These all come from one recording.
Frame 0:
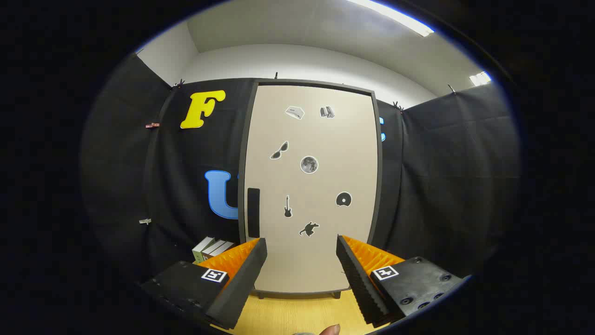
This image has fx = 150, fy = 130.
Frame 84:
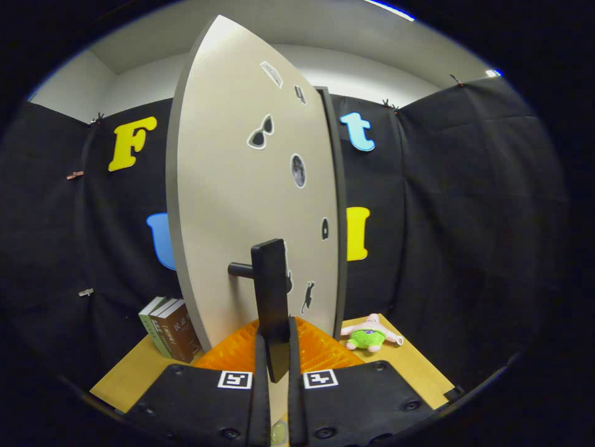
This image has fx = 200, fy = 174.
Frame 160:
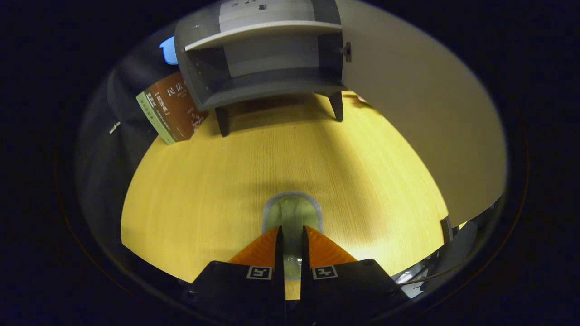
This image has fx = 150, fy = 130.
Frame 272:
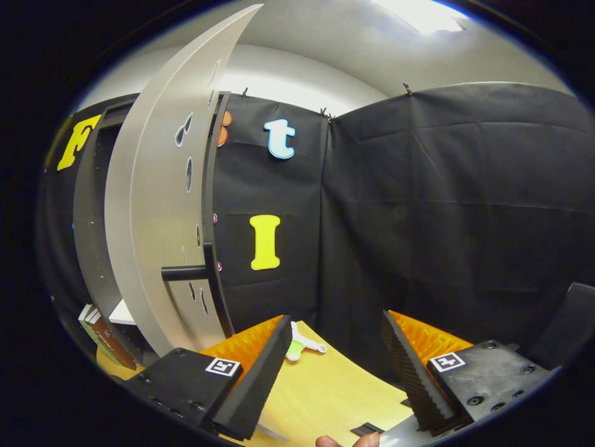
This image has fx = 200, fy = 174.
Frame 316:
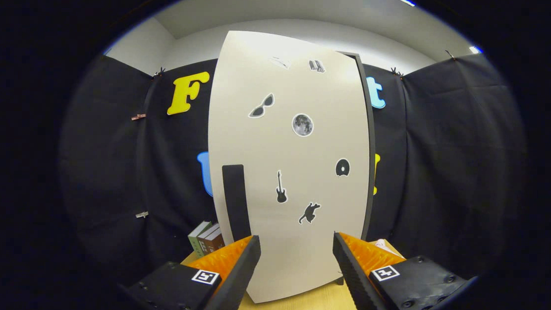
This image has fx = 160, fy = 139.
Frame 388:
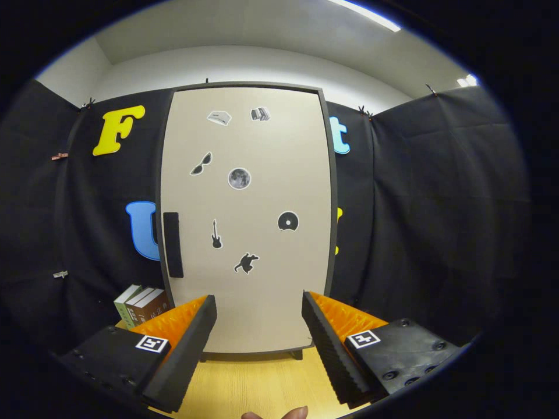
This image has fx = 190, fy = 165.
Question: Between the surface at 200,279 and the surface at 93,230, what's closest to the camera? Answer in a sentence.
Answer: It looks like the surface at 200,279 is nearer.

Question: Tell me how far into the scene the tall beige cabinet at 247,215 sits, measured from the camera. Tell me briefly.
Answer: Close to 34.6 cm.

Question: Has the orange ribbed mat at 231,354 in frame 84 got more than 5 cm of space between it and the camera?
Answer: Yep

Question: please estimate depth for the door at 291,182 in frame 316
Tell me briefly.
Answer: 29.3 cm from the camera.

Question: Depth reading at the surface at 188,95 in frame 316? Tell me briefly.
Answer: Around 79.2 cm.

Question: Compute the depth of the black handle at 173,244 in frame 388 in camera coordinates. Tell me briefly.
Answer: Somewhere near 30.9 cm.

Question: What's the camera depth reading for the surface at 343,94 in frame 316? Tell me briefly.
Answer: 33.1 cm from the camera.

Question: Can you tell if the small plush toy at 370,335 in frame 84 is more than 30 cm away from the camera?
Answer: Yep

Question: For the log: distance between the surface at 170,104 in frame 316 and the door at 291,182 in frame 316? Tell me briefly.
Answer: Close to 92.8 cm.

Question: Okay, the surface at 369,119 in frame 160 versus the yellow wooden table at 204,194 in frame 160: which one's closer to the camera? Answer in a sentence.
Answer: The yellow wooden table at 204,194 in frame 160 is the nearer one.

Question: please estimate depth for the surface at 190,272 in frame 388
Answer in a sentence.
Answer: I'd say 32.2 cm.

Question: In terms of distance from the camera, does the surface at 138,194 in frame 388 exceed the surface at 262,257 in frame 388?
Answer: Yep

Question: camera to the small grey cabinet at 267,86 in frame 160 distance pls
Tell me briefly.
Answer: 28.1 cm.

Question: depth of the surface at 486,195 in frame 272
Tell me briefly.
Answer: About 42.5 cm from the camera.

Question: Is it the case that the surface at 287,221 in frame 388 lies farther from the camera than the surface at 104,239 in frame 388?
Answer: Nope

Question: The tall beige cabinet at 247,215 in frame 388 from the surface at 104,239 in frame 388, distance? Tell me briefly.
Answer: Estimated: 79.4 cm.

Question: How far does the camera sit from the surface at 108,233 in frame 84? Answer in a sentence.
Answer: I'd say 61.3 cm.

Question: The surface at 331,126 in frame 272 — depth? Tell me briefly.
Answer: Looks like 113.2 cm.

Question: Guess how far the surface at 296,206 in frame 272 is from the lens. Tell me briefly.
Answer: 112.5 cm.

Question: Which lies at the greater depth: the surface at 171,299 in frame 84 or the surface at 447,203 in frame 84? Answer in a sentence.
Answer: The surface at 447,203 in frame 84 is the farther one.

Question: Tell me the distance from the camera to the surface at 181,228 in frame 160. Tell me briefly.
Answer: Close to 21.7 cm.

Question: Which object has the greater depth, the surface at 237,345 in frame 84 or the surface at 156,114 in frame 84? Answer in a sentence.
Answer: I think the surface at 156,114 in frame 84.

